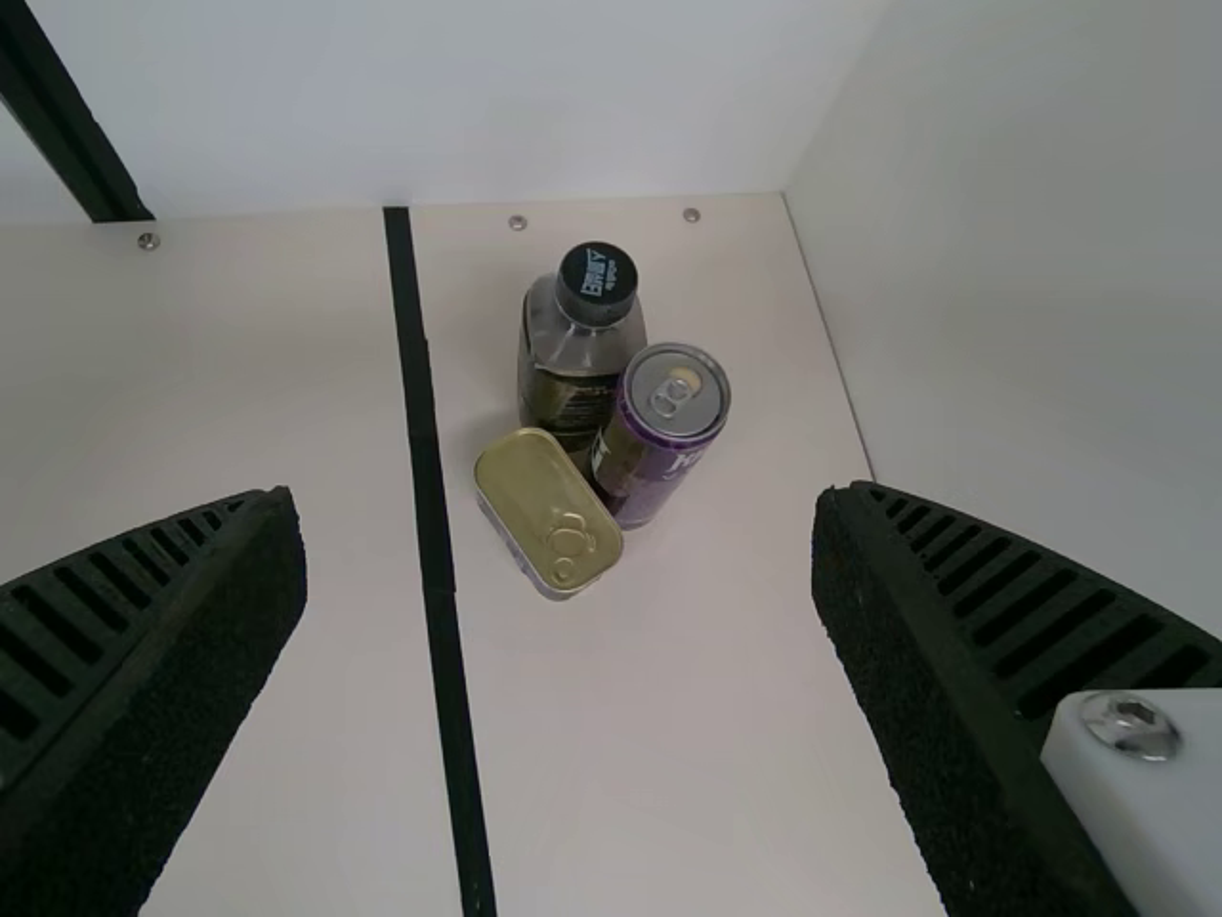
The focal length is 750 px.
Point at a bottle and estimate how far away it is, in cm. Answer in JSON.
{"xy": [583, 323], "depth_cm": 37.8}
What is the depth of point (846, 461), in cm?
54.6
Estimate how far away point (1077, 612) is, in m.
0.079
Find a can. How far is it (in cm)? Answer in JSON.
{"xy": [673, 402], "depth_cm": 36.6}
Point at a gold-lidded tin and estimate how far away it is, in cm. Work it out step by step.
Position in the image: (562, 535)
Endpoints: (495, 444), (593, 580)
Size in the image = √((593 − 495)² + (580 − 444)²) = 168 px
Actual size ≈ 10.0 cm
Depth = focal length × actual size ÷ size in the image = 750 × 10.0 ÷ 168 = 44.6 cm
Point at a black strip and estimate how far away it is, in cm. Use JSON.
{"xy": [41, 94], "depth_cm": 42.0}
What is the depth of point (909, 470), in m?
0.510
